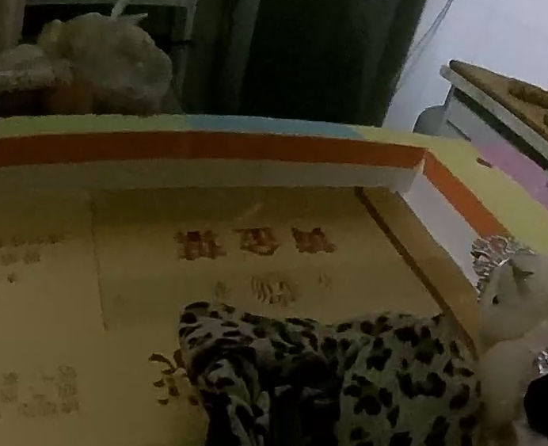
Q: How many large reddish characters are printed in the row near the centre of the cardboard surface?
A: There are three large reddish characters in the row.
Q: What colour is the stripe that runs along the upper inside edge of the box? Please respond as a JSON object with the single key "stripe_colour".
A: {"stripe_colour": "orange"}
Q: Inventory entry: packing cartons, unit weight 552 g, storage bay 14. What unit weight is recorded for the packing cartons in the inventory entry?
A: The recorded unit weight is 552 g.
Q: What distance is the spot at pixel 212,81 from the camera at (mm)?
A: 2055 millimeters.
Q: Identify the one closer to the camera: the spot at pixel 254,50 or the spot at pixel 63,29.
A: The spot at pixel 63,29.
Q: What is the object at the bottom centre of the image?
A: A leopard-print cloth.
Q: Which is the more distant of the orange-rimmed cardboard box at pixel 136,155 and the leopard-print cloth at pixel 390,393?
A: The orange-rimmed cardboard box.
